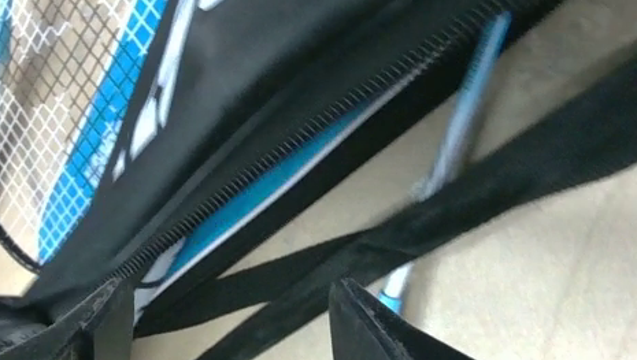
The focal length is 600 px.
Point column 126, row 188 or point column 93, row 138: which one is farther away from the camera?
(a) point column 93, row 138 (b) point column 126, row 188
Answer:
a
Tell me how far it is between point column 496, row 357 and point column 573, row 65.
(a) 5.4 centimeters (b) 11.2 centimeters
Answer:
b
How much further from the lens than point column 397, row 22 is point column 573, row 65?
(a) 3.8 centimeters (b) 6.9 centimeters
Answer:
b
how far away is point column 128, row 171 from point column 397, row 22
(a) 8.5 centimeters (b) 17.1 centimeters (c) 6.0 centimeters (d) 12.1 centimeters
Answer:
a
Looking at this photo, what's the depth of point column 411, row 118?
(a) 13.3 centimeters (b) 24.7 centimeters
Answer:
b
